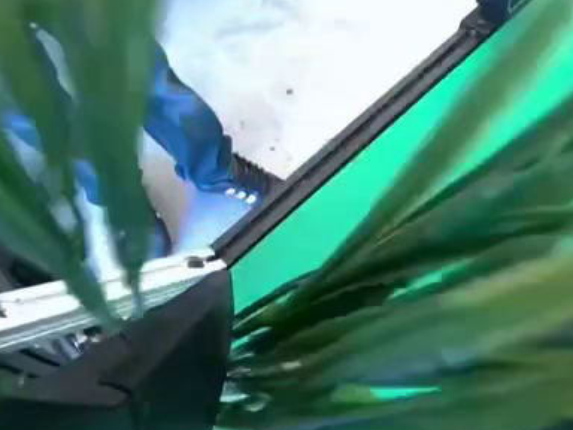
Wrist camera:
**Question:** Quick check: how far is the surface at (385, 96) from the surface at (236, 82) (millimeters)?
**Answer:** Close to 1177 mm.

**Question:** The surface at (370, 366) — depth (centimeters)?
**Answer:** Depth: 10.8 cm.

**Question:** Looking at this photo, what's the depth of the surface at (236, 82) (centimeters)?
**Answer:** Around 147.7 cm.

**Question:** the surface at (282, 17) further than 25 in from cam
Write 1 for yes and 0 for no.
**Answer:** 1

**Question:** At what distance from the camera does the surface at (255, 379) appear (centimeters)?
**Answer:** I'd estimate 12.1 cm.

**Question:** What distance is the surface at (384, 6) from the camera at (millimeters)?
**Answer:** 1560 mm or so.

